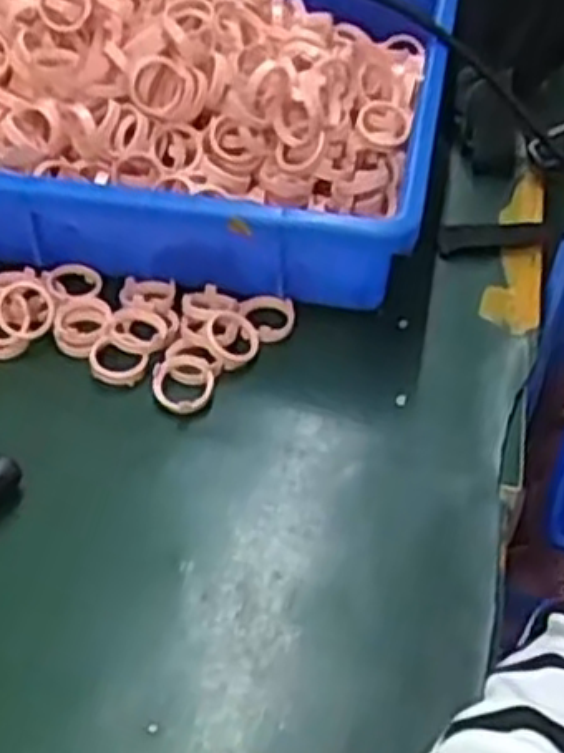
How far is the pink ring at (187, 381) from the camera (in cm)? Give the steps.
Edges: (150, 384), (215, 384)
Actual size ≈ 3.0 cm
Size in pixels = 215 - 150 = 65 px
Focal length ≈ 1030 px
Distance from the camera = focal length * actual size / size in pixels = 1030 * 3.0 / 65 = 47.5 cm
